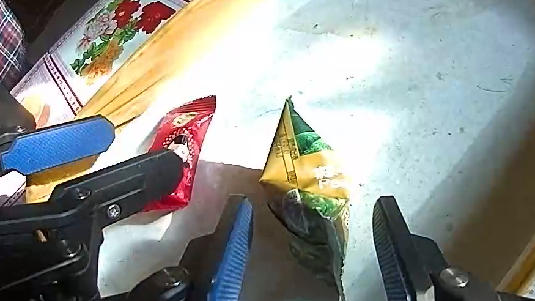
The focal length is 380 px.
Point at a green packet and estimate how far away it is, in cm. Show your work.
Pixel: (307, 191)
Endpoints: (278, 220), (348, 186)
Size in the image = sqrt((348 - 278)^2 + (220 - 186)^2) = 78 px
True size ≈ 2.5 cm
Distance from the camera = focal length * true size / size in the image = 380 * 2.5 / 78 = 12.2 cm
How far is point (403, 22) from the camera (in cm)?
20.0
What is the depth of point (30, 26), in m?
2.056
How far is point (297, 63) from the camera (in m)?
0.202
